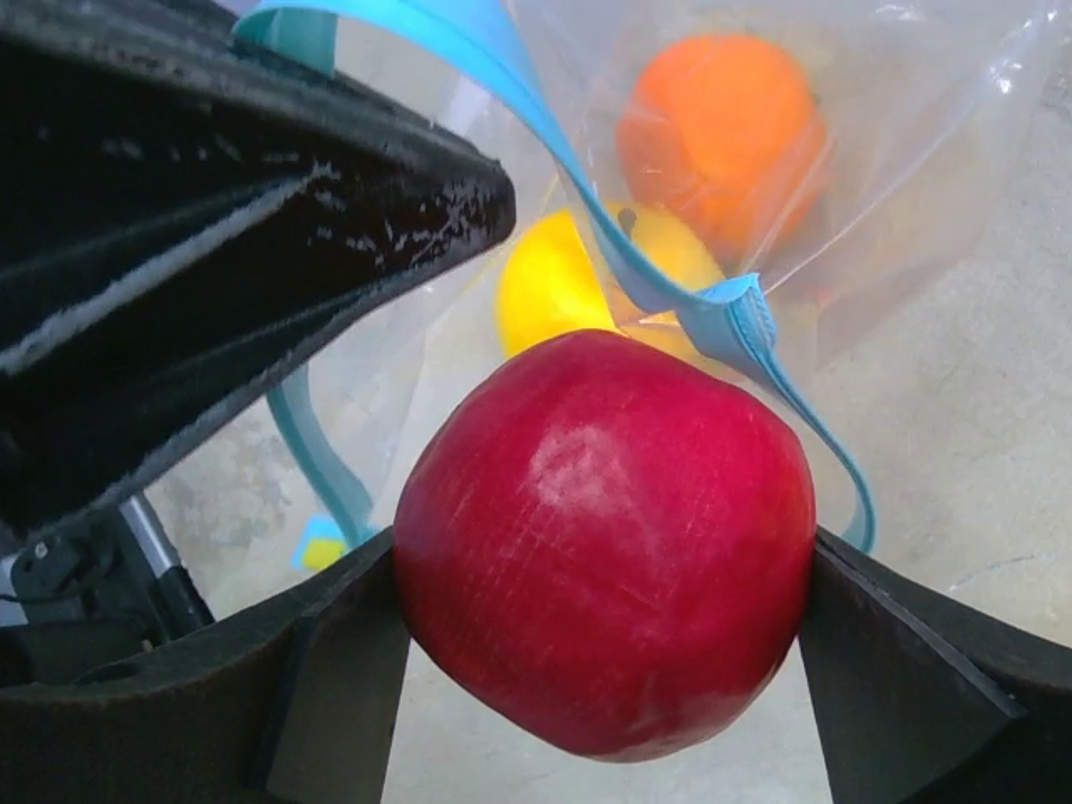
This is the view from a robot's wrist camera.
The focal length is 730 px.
<question>Dragging both straight at the camera, does the red apple reach it before the plump yellow toy lemon?</question>
<answer>yes</answer>
<question>Applying a synthetic depth-of-field filter focused right near the lens, which would lose less detail, the plump yellow toy lemon or the red apple?</question>
<answer>the red apple</answer>
